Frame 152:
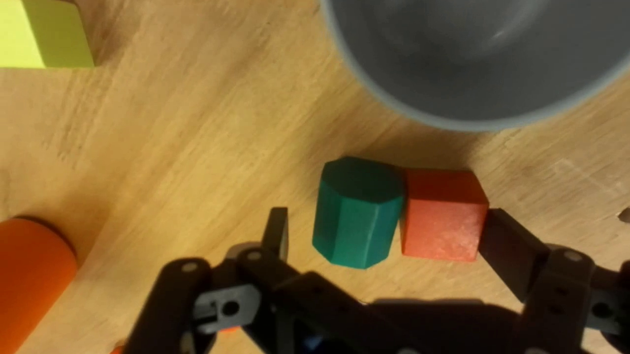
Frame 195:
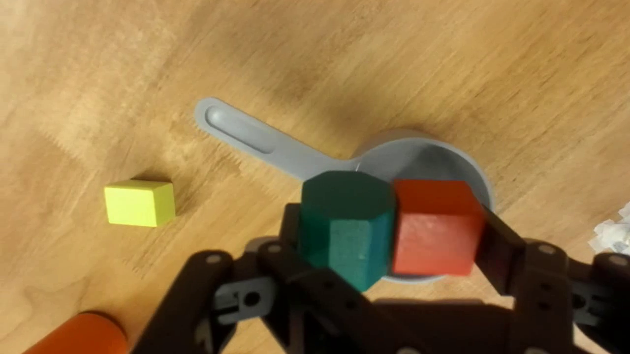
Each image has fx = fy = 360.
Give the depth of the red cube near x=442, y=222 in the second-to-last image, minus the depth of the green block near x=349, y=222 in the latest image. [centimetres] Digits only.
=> 2.1
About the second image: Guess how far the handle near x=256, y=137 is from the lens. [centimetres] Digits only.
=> 19.1
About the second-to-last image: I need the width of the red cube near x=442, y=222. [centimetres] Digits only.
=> 3.3
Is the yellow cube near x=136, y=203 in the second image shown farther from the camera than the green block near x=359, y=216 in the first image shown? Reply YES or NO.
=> YES
